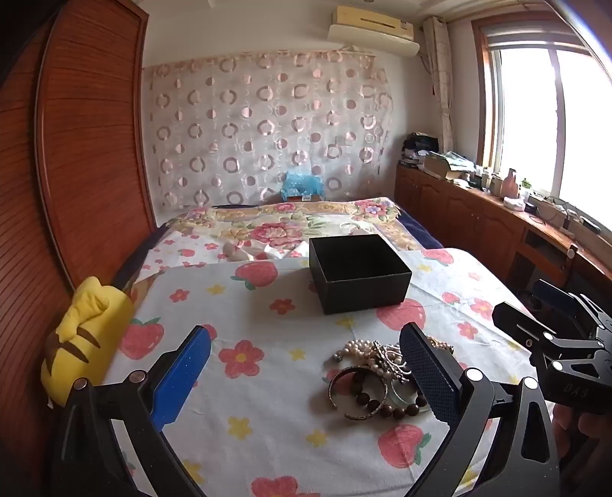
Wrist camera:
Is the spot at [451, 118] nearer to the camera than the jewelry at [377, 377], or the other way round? The jewelry at [377, 377]
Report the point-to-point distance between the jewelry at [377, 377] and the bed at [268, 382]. 0.4 ft
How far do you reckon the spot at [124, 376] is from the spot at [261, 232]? 3.5 ft
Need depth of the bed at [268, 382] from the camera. 0.8 ft
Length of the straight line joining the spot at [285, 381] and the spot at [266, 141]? 6.8 ft
